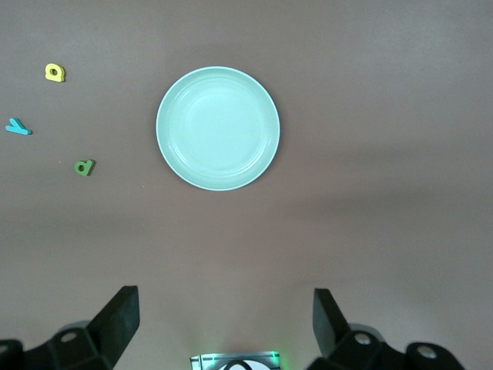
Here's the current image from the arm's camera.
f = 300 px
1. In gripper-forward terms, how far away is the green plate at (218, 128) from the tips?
0.350m
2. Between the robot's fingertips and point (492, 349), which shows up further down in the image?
point (492, 349)
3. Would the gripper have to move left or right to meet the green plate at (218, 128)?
left
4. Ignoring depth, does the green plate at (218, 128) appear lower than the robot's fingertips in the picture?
no
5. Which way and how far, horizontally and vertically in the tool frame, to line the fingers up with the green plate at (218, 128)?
left 0.036m, then up 0.117m
